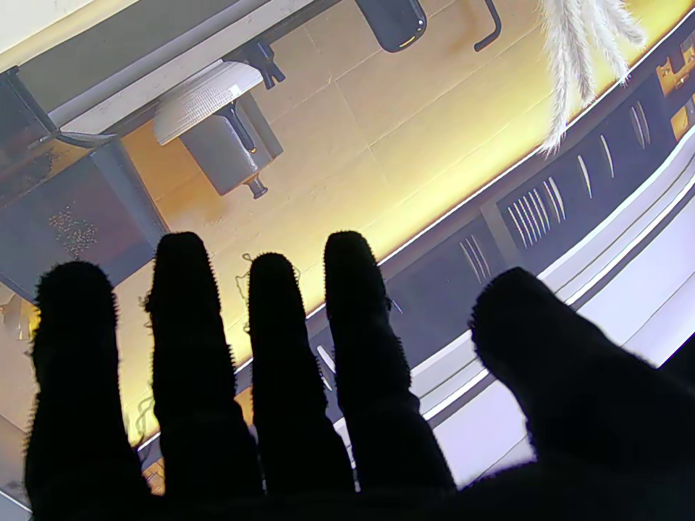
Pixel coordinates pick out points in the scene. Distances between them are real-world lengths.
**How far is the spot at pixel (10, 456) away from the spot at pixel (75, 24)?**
Approx. 51.9 centimeters

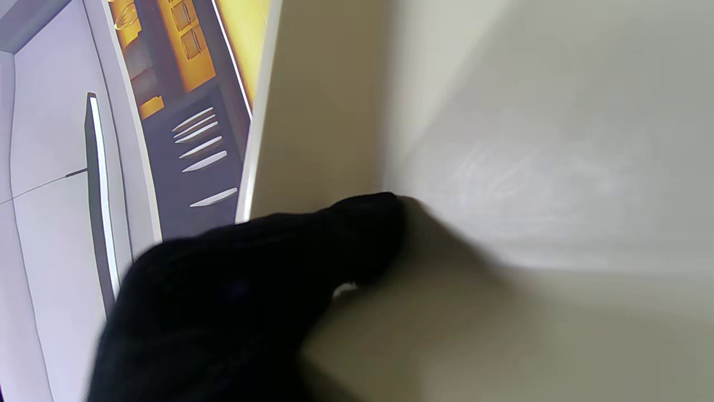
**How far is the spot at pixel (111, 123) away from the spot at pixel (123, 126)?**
Approx. 2.8 centimeters

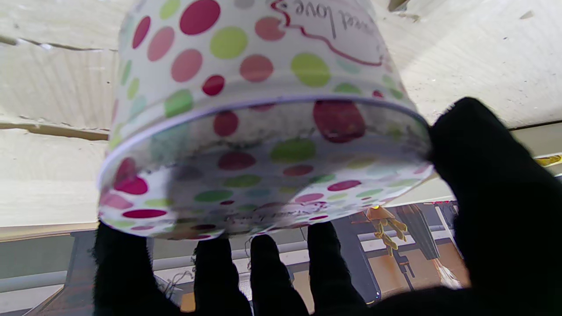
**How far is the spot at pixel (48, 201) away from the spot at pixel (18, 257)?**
Approx. 16.4 centimeters

